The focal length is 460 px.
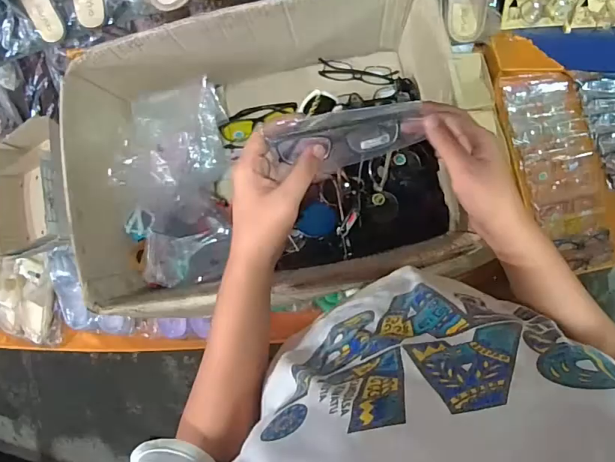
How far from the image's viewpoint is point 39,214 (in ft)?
2.690

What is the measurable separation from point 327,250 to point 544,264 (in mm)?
350

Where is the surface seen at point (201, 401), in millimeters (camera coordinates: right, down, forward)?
(-112, 174, 442)

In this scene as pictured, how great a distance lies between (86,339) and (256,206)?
0.675 metres

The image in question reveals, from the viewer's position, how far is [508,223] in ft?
1.287

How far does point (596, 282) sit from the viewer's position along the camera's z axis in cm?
138.8

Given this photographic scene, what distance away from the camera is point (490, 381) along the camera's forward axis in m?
0.239

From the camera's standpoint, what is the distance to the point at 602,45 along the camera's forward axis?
80.2 centimetres

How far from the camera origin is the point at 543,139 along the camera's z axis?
805mm

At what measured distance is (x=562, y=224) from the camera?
76.0 cm

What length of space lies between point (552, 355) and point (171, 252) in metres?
0.527

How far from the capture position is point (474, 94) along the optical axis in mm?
755

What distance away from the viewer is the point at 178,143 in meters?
0.647

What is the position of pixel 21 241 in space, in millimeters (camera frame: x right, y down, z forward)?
(-579, 41, 799)

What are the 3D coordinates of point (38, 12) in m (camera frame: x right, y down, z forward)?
(-0.408, -0.292, 0.533)
